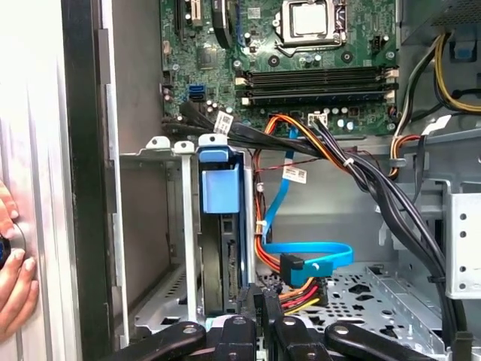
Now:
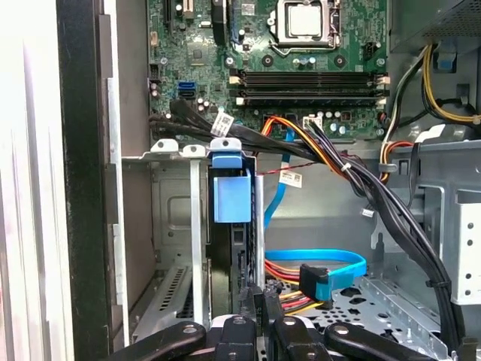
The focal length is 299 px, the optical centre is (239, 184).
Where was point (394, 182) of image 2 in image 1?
[403, 177]
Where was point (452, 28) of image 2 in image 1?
[462, 14]
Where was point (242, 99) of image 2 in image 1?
[247, 99]
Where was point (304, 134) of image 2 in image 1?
[305, 130]
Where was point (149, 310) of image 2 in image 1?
[154, 297]
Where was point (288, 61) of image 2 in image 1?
[295, 60]
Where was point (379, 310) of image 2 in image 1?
[384, 307]
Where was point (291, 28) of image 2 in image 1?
[296, 27]
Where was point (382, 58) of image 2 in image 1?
[391, 51]
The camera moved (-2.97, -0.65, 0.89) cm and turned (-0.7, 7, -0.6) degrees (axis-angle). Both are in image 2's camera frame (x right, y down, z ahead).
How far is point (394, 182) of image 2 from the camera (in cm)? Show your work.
Match in image 1: (403, 177)
Lens distortion: small
Without the rotation = (403, 177) rotated by (0.7, -7, 0.6) degrees = (358, 175)
Parallax in x = 358 − 394 = -36 px
Pixels from centre = 358 − 239 = 119 px
Depth = (focal length × move right − pixels from centre × move ahead) ÷ parallax = (299 × (-2.97) − 119 × 0.89) ÷ (-36) = (-888.03 − 105.91) ÷ (-36) = -993.94 ÷ (-36) = 27.6 cm
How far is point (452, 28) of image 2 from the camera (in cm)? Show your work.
Match in image 1: (462, 14)
Lens distortion: small
Without the rotation = (462, 14) rotated by (0.7, -7, 0.6) degrees = (412, 25)
Parallax in x = 412 − 452 = -40 px
Pixels from centre = 412 − 239 = 173 px
Depth = (focal length × move right − pixels from centre × move ahead) ÷ parallax = (299 × (-2.97) − 173 × 0.89) ÷ (-40) = (-888.03 − 153.97) ÷ (-40) = -1042 ÷ (-40) = 26.1 cm
